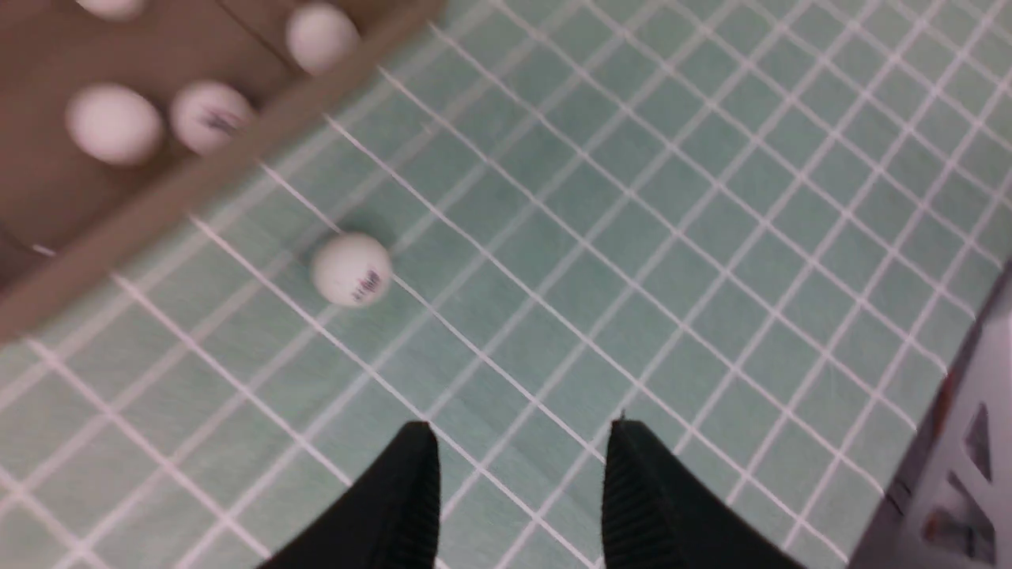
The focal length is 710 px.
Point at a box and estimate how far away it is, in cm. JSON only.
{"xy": [85, 210], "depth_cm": 40.0}
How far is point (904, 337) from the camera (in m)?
0.47
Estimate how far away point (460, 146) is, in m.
0.46
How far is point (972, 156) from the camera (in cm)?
53.2
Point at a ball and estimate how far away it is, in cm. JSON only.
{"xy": [353, 271], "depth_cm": 37.9}
